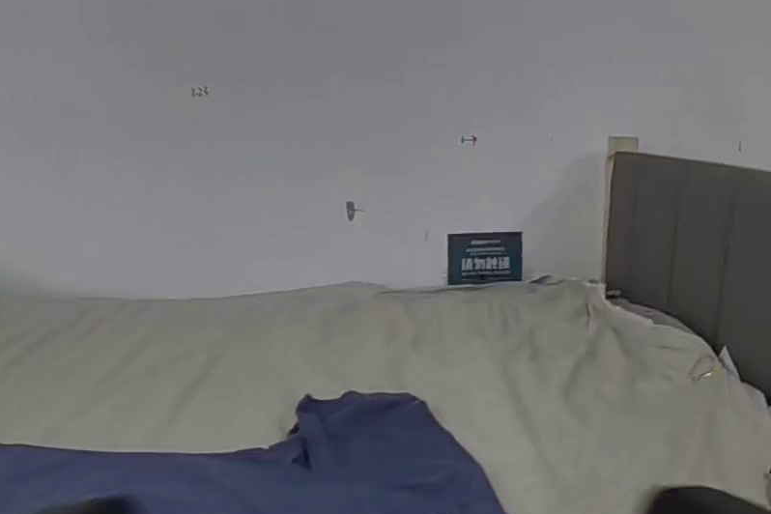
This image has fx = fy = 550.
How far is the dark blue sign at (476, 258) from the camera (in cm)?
132.6
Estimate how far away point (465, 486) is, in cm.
51.3
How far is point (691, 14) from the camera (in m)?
1.183
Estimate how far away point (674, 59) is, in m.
1.204
